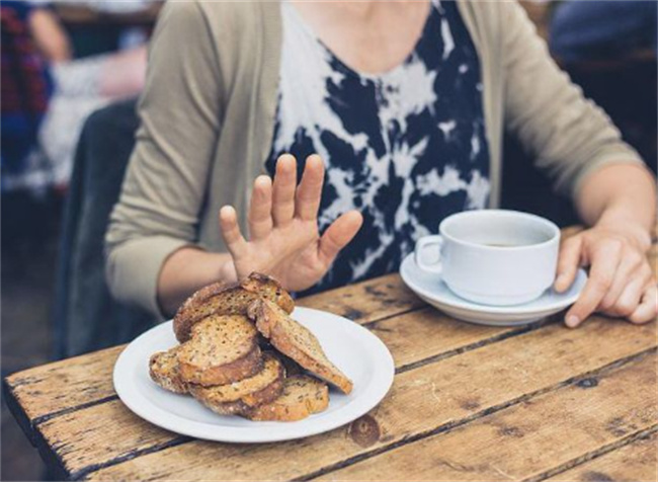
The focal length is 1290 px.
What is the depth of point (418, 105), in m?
1.403
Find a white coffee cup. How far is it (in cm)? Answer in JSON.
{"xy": [493, 255], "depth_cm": 106.9}
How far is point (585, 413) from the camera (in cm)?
96.1
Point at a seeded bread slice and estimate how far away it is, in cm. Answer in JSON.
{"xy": [228, 301], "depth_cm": 100.8}
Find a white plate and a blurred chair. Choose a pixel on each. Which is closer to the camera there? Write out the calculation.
White plate: at (239, 429), depth ≈ 90.6 cm
Blurred chair: at (88, 234), depth ≈ 158.9 cm
Comparison: 90.6 < 158.9
Answer: white plate
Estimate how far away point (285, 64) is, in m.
1.326
